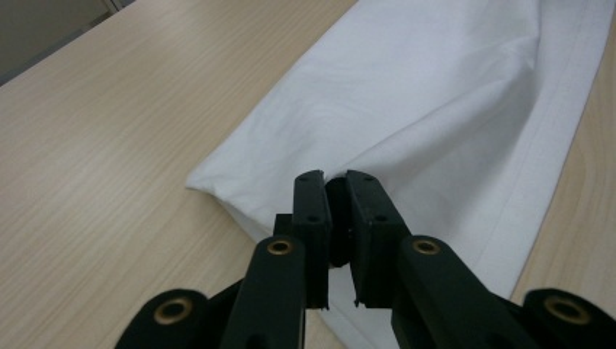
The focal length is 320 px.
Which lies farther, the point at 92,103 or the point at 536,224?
the point at 92,103

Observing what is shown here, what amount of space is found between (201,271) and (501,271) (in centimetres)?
15.9

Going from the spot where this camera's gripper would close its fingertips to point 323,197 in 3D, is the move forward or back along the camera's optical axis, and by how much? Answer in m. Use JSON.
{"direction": "back", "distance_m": 0.022}

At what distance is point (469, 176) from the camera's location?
0.566 ft

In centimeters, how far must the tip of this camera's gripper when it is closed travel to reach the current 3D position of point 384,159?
4.6

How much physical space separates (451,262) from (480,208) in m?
0.12

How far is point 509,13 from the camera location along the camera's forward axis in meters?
0.24

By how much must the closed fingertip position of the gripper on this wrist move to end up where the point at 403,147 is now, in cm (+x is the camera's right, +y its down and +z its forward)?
(3.7, -2.1, 4.1)

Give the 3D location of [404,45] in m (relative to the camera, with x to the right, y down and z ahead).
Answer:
(0.080, -0.107, 0.260)

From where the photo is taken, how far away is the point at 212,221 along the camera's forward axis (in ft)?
0.66

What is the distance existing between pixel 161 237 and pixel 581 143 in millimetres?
262

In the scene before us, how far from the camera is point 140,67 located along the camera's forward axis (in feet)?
1.11

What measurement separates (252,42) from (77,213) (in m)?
0.22

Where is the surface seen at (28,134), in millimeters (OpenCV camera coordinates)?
(-270, -39, 302)

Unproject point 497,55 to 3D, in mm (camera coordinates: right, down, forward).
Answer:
(132, -83, 218)

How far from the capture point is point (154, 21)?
0.40 m

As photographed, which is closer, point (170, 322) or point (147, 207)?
point (170, 322)

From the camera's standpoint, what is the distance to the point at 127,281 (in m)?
0.19

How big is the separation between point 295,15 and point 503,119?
244 millimetres

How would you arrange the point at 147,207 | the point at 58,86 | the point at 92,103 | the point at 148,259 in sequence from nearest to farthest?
the point at 148,259, the point at 147,207, the point at 92,103, the point at 58,86

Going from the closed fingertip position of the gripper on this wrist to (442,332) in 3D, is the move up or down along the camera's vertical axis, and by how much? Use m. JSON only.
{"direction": "down", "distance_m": 0.019}

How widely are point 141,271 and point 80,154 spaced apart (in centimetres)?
14.4

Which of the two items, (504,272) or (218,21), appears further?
(218,21)

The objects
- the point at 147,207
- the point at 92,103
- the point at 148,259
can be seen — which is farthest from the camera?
the point at 92,103

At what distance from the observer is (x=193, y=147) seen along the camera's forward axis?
24.6cm

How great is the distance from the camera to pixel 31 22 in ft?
3.53

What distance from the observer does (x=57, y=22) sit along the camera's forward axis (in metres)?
1.12
